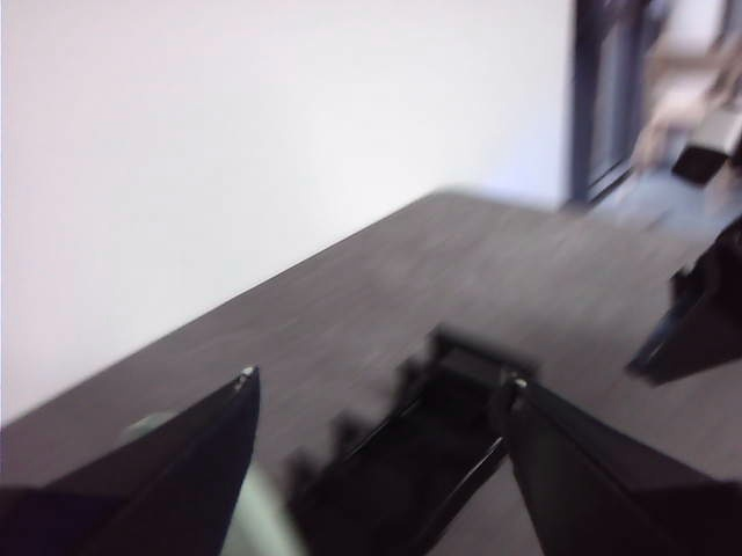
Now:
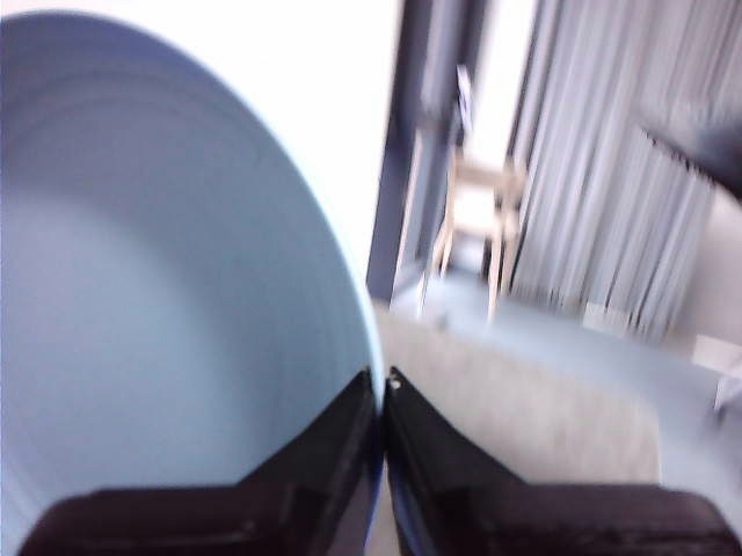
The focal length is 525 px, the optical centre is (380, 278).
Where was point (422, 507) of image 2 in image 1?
on the gripper
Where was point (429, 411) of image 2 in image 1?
on the gripper
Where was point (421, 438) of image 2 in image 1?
on the gripper
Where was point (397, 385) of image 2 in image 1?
on the gripper
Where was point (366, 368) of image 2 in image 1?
on the gripper
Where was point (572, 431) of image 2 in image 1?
out of view
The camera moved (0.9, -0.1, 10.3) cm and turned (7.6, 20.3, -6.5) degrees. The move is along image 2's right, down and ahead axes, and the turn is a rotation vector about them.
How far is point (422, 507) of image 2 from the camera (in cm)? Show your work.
In image 1: it moves with the camera, so can't triangulate
Depth by eye ≈ 8.1 cm
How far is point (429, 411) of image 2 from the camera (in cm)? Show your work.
In image 1: it moves with the camera, so can't triangulate
Depth by eye ≈ 10.5 cm
